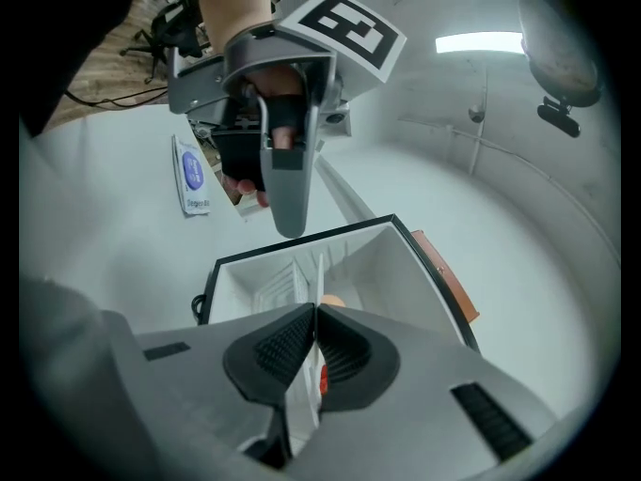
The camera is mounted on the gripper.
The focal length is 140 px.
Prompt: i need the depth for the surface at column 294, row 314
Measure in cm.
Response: 9

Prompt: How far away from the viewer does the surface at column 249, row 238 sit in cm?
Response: 63

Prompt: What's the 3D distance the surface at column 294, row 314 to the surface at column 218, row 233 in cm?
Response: 45

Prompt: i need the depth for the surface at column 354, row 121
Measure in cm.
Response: 203

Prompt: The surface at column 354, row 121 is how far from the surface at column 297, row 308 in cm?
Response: 288

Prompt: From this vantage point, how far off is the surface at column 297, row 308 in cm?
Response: 10

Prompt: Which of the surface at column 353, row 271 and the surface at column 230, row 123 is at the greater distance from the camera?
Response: surface at column 353, row 271

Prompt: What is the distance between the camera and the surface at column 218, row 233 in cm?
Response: 41

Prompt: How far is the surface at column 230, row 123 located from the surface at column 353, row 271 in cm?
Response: 42

